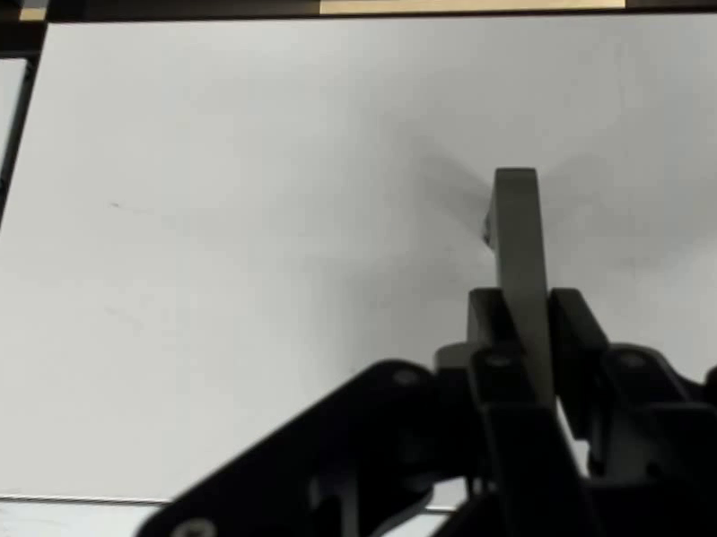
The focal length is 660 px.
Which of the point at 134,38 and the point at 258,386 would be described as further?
the point at 134,38

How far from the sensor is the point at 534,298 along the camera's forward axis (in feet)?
0.535

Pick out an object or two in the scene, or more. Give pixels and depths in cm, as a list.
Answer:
- upright grey handle [518,226]: 17.2 cm

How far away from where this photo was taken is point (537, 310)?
0.161m

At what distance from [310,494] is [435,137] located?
0.146 m

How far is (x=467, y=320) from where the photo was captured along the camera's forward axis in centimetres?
19.5

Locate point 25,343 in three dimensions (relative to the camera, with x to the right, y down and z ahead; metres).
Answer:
(-0.102, 0.023, 0.213)

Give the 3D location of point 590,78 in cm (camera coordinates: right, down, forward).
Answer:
(7.7, -6.3, 21.3)

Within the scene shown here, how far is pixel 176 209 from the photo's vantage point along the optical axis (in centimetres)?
21.9

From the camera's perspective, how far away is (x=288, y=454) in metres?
0.099

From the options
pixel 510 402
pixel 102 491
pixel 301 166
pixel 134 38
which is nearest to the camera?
pixel 510 402

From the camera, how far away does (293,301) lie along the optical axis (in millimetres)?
204

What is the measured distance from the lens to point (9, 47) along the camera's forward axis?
0.277 metres

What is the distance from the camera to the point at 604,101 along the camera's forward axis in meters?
0.210

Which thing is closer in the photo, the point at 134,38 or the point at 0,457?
the point at 0,457

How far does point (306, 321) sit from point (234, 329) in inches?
0.87

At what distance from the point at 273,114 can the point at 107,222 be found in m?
0.065

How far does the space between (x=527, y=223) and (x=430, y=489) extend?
0.256 feet
